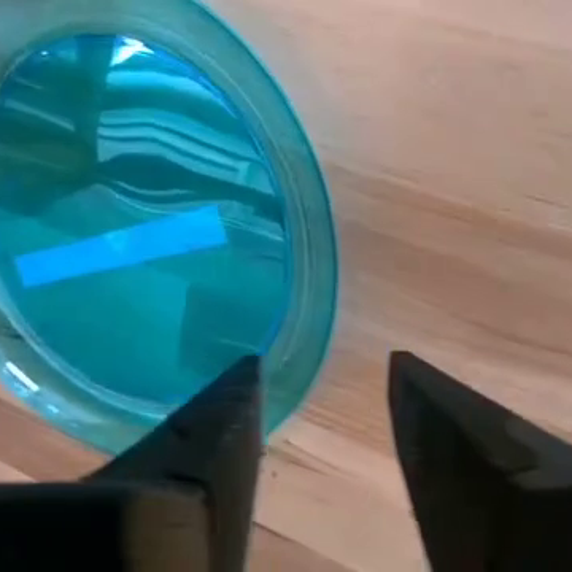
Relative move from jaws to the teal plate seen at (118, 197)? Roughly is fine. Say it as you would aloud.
sixty-two millimetres left, then twenty-five millimetres up, then sixty-nine millimetres forward
